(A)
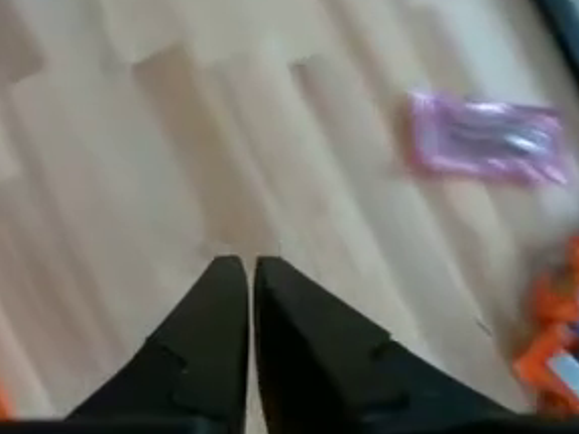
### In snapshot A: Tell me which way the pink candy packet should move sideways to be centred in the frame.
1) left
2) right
1

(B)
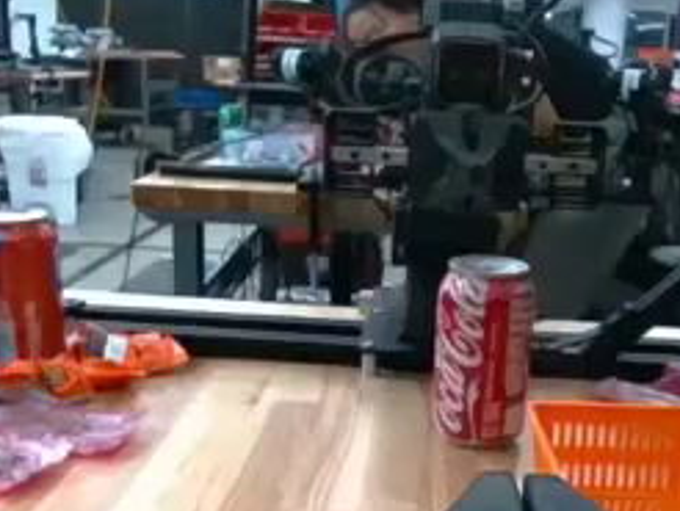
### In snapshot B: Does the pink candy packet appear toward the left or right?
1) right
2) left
2

